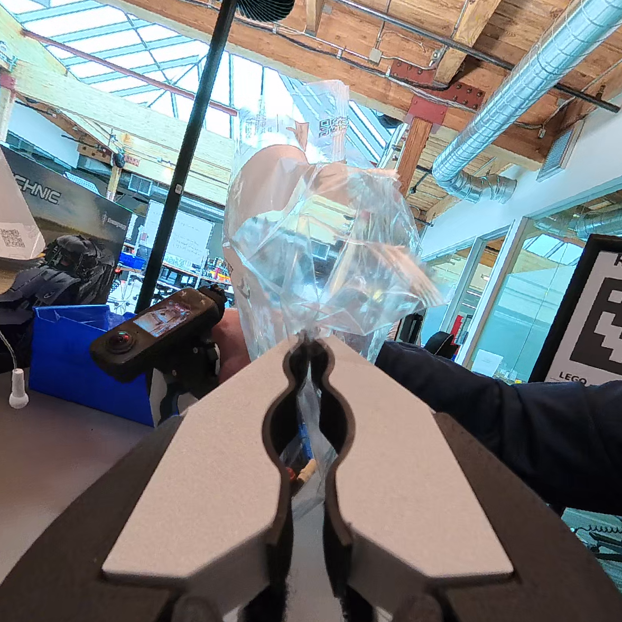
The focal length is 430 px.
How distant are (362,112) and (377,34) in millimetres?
985

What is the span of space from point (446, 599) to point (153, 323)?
34.8 cm

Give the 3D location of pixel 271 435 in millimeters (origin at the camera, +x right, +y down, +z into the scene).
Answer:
(-9, 29, 93)

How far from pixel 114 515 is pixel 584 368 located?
0.843 metres

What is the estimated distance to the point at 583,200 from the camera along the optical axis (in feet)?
11.389

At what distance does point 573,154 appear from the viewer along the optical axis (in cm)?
379.6

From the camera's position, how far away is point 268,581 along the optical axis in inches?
2.72

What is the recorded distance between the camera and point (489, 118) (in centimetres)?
340.5

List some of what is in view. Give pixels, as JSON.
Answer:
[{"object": "clear plastic bag", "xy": [319, 249]}]

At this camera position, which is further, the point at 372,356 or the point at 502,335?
the point at 502,335

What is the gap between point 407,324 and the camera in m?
2.284

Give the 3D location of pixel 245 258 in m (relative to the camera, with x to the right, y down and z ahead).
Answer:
(-0.022, -0.016, 0.150)

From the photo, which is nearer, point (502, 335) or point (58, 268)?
point (58, 268)

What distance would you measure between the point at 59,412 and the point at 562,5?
4164mm

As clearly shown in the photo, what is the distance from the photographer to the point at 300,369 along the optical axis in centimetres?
12.1

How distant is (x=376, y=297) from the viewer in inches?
5.41

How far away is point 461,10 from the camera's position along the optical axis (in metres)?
3.753
